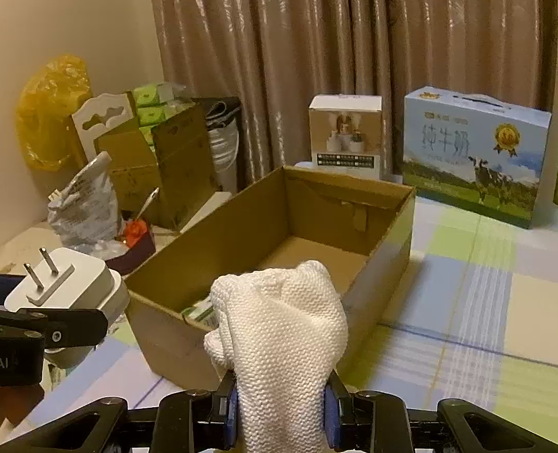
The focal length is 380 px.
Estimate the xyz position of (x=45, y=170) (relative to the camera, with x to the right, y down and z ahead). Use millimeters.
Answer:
(-984, -272, 1432)

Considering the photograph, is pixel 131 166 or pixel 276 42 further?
pixel 276 42

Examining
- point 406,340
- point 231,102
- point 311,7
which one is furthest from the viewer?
point 231,102

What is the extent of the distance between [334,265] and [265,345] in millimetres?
476

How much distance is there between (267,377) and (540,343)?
455 mm

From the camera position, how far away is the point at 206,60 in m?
1.854

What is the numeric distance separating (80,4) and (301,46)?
107.7 centimetres

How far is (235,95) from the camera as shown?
1844 millimetres

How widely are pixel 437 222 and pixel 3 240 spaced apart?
1.665m

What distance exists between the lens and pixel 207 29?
1753mm

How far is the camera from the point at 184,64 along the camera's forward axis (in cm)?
193.0

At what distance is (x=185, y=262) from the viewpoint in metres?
0.461

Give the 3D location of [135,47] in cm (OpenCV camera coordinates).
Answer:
(-75.9, -98.9, 184.3)

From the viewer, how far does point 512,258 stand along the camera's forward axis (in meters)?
0.557

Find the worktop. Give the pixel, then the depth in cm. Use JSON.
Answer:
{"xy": [543, 319], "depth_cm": 43.4}

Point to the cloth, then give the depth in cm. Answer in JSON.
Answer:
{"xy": [282, 335], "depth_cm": 12.0}

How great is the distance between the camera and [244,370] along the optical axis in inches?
4.45

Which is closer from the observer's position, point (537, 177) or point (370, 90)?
point (537, 177)

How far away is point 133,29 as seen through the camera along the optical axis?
1800mm
